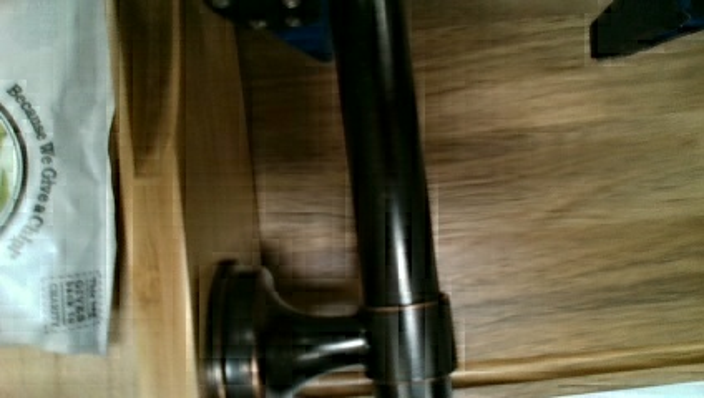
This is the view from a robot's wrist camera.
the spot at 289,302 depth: 20.7cm.
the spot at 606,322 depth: 20.8cm.
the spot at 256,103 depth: 21.1cm.
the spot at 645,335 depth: 20.8cm.
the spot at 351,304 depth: 20.7cm.
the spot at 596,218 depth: 21.0cm.
